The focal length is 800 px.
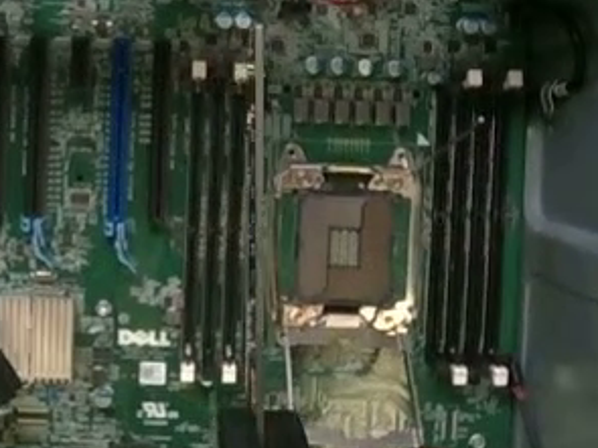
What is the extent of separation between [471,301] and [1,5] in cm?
28.3

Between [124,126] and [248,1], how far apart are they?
89 mm

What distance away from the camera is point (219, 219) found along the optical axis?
0.405 m

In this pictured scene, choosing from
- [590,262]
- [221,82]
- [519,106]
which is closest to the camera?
[590,262]

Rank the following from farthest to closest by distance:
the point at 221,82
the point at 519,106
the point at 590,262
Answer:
the point at 519,106 → the point at 221,82 → the point at 590,262

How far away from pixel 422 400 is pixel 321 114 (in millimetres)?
157

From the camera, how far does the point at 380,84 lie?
0.410 m

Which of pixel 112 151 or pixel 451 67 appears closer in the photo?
pixel 112 151

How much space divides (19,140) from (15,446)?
0.513 ft

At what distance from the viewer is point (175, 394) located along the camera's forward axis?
1.361ft

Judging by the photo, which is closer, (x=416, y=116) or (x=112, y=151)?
(x=112, y=151)

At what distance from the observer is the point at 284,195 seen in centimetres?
41.0

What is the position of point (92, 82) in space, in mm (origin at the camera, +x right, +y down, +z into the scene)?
(-104, -71, 387)

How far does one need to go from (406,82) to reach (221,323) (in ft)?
0.506

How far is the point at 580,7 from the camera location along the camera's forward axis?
1.201ft

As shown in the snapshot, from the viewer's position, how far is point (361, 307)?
1.387 feet

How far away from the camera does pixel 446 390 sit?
1.427 ft

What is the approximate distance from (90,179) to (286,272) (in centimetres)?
11.0

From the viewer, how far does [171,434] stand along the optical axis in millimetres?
417

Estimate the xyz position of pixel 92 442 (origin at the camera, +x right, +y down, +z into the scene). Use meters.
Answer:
(-0.106, 0.112, 0.411)

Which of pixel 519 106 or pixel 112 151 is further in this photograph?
pixel 519 106

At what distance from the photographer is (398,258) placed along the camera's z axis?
42.2cm

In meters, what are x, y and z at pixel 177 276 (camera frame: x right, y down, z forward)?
(-0.062, 0.026, 0.407)
